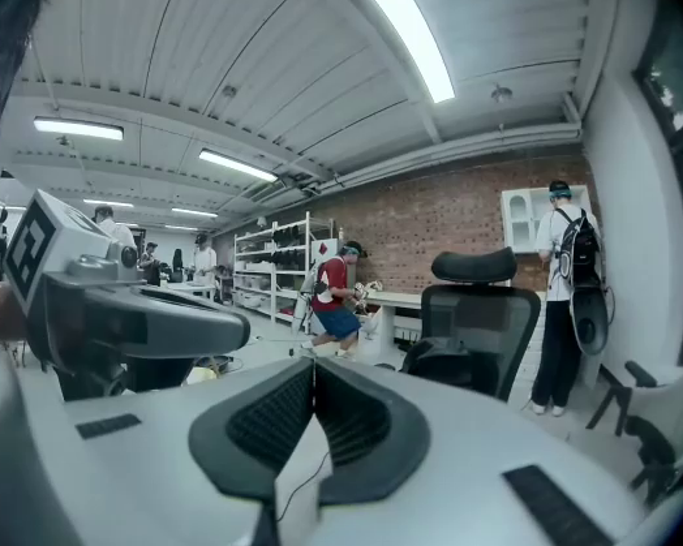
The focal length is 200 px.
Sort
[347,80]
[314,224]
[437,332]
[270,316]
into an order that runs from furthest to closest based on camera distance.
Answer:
1. [270,316]
2. [314,224]
3. [347,80]
4. [437,332]

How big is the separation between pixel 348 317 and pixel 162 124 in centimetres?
328.8

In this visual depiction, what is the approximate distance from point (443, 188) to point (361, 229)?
54.94 inches

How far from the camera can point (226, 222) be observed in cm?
512.0

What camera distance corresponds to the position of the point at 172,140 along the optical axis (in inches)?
70.53

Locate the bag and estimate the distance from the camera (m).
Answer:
[451,365], 0.663 m

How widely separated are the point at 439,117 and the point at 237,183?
384.4cm

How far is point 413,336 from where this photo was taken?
2.65m

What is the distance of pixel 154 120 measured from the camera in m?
1.28

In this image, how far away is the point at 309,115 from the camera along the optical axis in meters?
1.90

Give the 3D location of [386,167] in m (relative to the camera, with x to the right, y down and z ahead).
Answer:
(0.657, -1.455, 2.517)

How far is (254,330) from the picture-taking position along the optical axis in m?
3.03

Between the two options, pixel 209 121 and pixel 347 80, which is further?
pixel 209 121

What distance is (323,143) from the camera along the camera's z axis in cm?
251.6

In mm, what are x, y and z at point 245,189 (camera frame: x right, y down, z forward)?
(-2118, -1879, 3829)

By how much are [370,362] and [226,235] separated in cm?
537.6

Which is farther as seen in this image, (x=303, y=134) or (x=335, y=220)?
(x=335, y=220)

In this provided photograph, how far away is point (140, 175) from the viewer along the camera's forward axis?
2.18 meters
